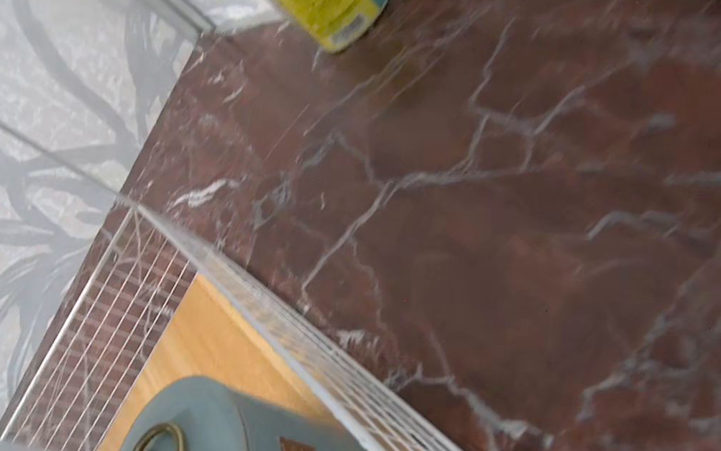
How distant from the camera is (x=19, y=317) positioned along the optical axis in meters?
0.59

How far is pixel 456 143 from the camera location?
0.28 m

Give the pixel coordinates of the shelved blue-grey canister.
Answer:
(208, 440)

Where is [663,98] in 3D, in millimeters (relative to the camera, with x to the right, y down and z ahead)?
(119, -48, 225)

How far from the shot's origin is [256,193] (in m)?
0.39

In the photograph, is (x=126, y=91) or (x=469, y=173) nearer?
(x=469, y=173)

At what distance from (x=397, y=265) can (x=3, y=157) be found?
0.56 m

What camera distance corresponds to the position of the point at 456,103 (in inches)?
11.58

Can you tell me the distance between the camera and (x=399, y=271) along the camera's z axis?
0.27 meters

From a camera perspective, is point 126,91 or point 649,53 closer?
point 649,53

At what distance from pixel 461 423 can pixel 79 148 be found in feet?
1.98

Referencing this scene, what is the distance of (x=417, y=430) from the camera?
0.719ft

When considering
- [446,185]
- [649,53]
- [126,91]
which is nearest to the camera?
[649,53]

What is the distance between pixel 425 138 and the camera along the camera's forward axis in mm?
297

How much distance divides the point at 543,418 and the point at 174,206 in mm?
388

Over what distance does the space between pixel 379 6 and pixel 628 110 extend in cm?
20.4

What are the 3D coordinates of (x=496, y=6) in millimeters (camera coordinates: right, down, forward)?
(76, -120, 307)

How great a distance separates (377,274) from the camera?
0.28m
